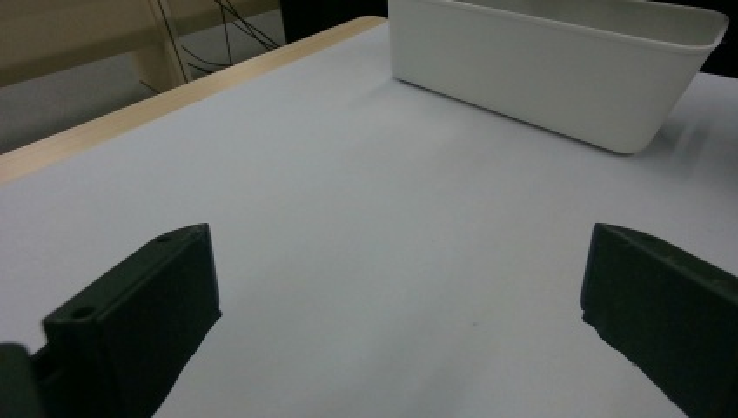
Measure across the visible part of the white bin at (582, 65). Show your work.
Physical span ≈ 25.4 cm
Edge pixels: (397, 76), (691, 76)
Span in the image = 691 − 397 = 294 px
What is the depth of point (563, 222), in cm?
26.9
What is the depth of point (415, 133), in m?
0.356
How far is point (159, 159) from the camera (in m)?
0.326
